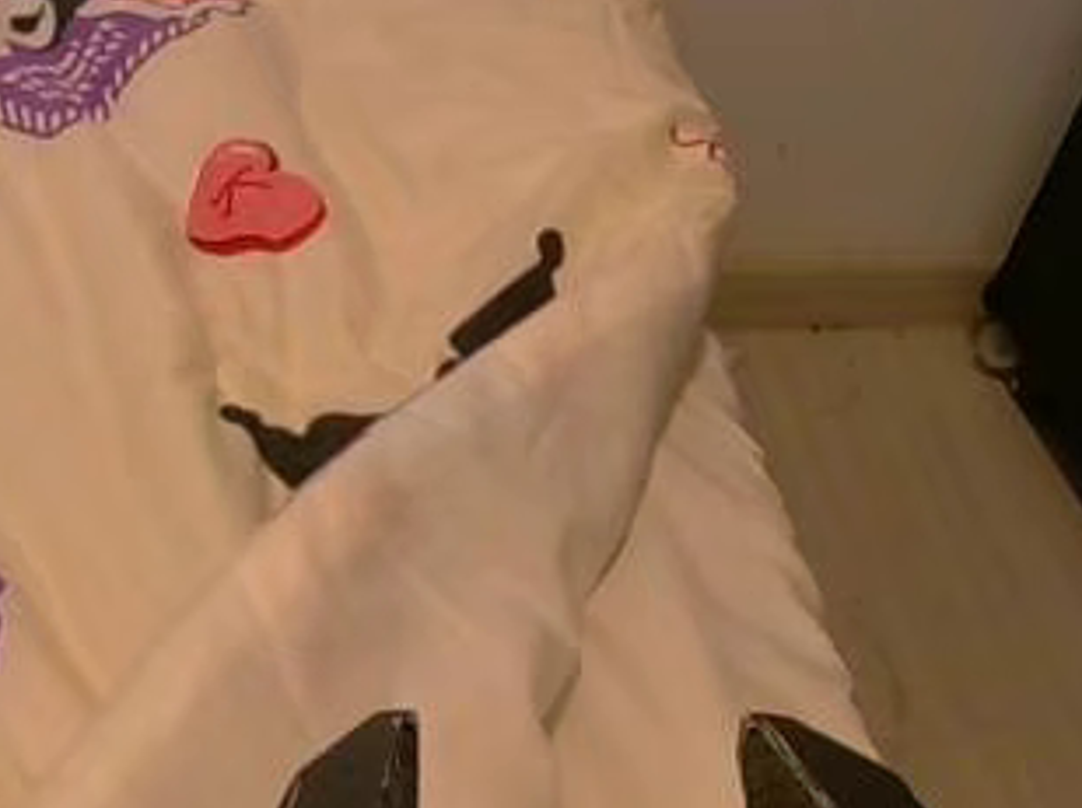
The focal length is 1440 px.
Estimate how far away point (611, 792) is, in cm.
47.6
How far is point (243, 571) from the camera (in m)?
0.46
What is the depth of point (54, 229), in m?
0.66
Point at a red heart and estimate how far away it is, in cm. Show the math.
Position in the image: (250, 208)
Edges: (194, 197), (320, 197)
Size in the image = 320 − 194 = 126 px
Physical size ≈ 5.9 cm
Depth = focal length × physical size ÷ size in the image = 1440 × 5.9 ÷ 126 = 67.4 cm
